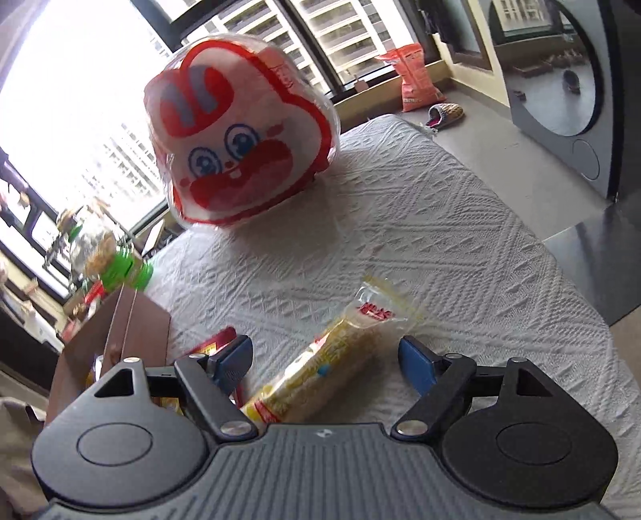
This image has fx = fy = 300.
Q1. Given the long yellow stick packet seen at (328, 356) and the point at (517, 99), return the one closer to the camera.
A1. long yellow stick packet seen at (328, 356)

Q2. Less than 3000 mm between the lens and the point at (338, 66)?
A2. yes

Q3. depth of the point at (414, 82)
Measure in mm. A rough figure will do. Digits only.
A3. 1382

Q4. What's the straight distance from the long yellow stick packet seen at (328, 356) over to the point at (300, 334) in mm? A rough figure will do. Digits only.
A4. 71

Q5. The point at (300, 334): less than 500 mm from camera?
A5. yes

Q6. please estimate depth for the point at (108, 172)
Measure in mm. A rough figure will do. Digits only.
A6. 1867

